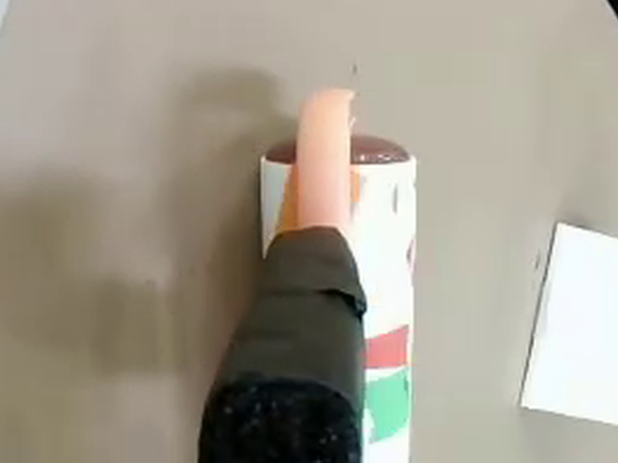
Estimate the distance that separates point 123,461 and point 142,403. Give it in mm. A rough figure will do.
17 mm
I want to know how far point 22,121 is from the camera. Give it in mm. A rough figure will do.
185 mm
Give me the depth of point 480,156. Give it in mm. A rough figure will do.
368 mm
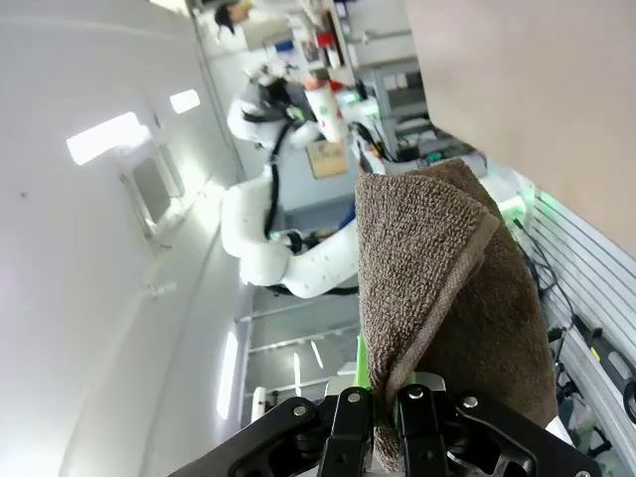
Estimate the distance that separates point 55,19 and point 234,310. Give it in mm. A rough figure will do.
3413 mm
I want to know how far point 392,388 is from the camera. Give it in mm. A rough figure will do.
106 mm
Give me the depth of point 117,66. Give it in mm. A rough figure will do.
2544 mm
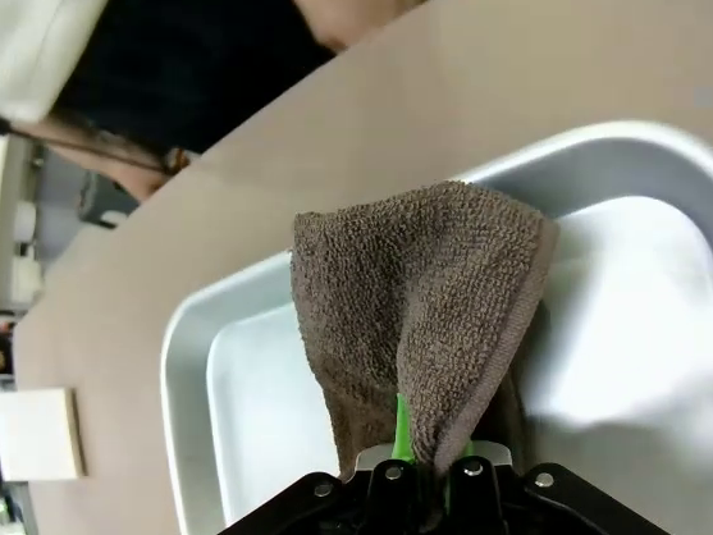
Estimate the distance that separates point 191,256 and point 316,485. Give it in mm. A rough figure will do.
230 mm
I want to know how far point 274,351 is from the camera. Give it in mm. A rough figure will do.
234 mm
Give me the depth of point 316,485. Give it in mm. A rough figure will do.
96 mm
